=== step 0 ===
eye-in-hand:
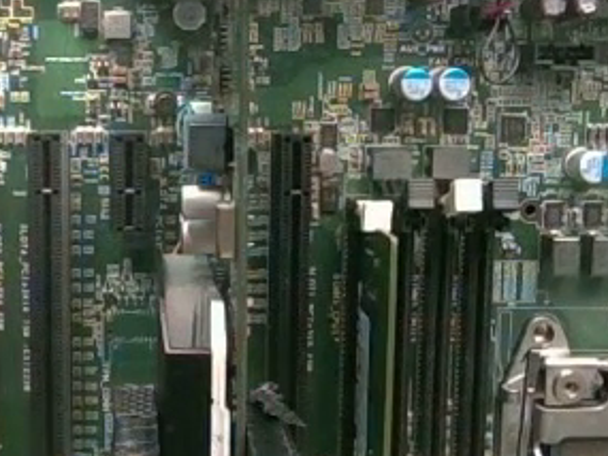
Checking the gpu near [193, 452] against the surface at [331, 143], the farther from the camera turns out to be the surface at [331, 143].
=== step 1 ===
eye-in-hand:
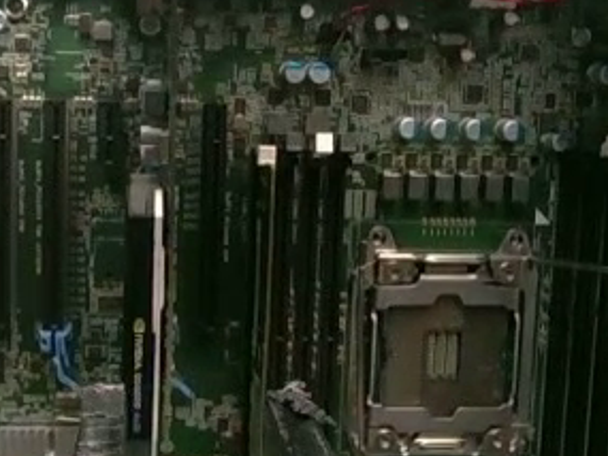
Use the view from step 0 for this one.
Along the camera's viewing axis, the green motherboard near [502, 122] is 22.4 cm out.
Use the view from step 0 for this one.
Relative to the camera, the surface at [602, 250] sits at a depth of 23.2 cm.
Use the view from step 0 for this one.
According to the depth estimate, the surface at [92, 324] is 21.7 cm from the camera.
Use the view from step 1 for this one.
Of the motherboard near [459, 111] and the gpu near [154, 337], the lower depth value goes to the gpu.
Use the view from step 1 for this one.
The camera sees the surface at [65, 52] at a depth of 31.0 cm.
